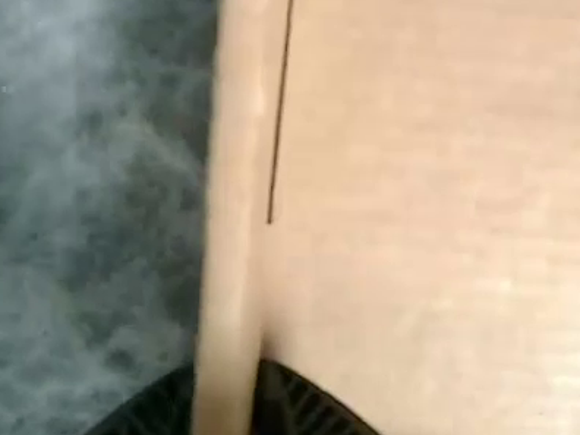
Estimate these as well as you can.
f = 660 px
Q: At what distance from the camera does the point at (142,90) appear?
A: 4.2 in, roughly.
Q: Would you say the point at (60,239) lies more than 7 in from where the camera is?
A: No.
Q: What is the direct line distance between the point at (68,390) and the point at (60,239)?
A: It comes to 1.0 in.
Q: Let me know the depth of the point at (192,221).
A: The camera is 4.2 in from the point at (192,221).
